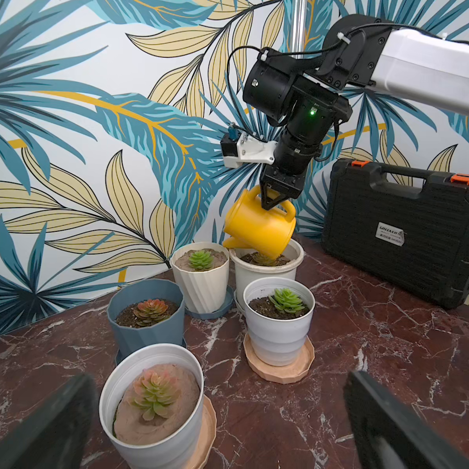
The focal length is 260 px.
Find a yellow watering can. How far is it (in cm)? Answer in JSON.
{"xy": [260, 228], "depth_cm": 50.1}
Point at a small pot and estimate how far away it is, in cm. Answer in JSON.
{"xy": [278, 336], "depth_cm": 44.7}
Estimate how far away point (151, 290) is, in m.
0.540
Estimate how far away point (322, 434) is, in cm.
39.6
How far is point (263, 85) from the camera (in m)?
0.355
